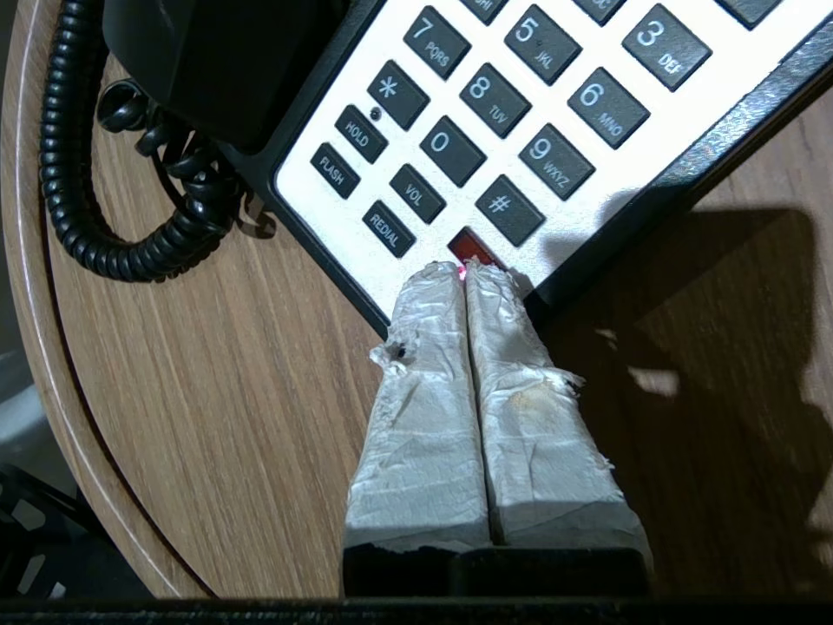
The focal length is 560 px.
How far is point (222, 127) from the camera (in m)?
0.155
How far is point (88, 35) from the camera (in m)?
0.227
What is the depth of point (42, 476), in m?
0.472
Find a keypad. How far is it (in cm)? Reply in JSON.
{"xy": [489, 94], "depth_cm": 13.2}
